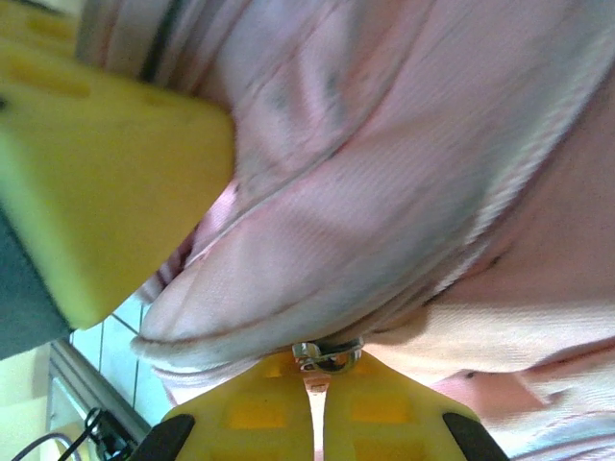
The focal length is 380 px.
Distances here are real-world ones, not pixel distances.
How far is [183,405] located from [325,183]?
0.152ft

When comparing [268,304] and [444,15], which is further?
[268,304]

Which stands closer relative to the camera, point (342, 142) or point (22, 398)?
point (342, 142)

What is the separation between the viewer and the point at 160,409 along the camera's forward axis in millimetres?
432

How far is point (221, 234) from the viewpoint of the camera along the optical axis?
0.079 metres

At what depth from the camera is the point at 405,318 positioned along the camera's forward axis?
7.8 centimetres

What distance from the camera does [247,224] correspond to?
76 mm

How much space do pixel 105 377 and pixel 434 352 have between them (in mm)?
566

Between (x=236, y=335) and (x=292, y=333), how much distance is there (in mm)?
13

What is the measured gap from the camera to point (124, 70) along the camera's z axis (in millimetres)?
58

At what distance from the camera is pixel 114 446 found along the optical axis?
47.8 centimetres

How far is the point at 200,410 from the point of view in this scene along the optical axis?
65mm

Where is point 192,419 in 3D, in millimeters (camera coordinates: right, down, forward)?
(-19, 31, 63)

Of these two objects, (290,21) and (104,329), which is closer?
(290,21)

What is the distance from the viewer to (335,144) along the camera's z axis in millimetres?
61

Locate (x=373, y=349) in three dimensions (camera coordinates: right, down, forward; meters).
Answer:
(0.015, 0.026, 0.085)

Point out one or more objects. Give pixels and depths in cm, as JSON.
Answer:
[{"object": "silver slider", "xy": [329, 355], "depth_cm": 8.0}]

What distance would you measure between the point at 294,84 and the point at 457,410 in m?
0.060
